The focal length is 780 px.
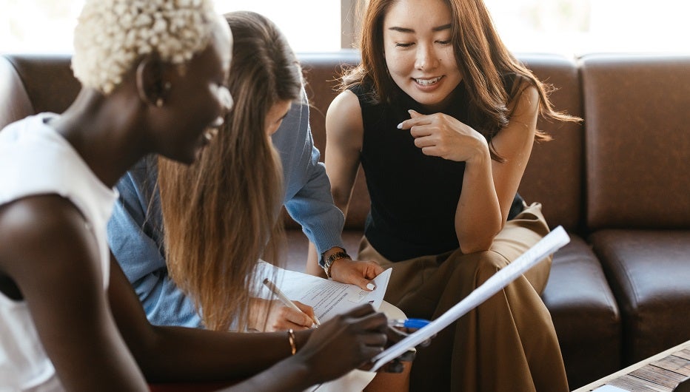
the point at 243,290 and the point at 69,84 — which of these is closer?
the point at 243,290

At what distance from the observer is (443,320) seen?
1.08 metres

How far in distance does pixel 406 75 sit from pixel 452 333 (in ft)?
2.10

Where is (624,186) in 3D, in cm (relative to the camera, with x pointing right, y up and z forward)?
(90, 3, 250)

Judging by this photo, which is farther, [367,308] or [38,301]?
[367,308]

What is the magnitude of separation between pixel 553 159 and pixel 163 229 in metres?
1.54

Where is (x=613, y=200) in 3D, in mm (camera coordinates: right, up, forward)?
(867, -16, 2504)

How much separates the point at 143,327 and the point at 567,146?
1739 mm

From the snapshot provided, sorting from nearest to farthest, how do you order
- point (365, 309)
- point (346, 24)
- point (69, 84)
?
point (365, 309) → point (69, 84) → point (346, 24)

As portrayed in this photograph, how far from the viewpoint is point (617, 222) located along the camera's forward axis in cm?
253

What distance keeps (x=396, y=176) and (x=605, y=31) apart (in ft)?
4.57

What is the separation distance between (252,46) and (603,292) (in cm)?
128

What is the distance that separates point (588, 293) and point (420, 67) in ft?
2.49

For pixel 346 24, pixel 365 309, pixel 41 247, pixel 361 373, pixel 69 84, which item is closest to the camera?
pixel 41 247

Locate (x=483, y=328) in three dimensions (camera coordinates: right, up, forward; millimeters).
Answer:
(303, -292, 1704)

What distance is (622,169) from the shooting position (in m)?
2.50

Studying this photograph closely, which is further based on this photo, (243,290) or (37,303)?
(243,290)

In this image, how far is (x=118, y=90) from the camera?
88cm

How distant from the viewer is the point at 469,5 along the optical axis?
6.12 feet

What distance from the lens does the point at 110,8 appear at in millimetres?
870

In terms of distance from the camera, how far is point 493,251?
181 cm

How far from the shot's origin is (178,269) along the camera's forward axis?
130cm

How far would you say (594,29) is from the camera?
299 centimetres
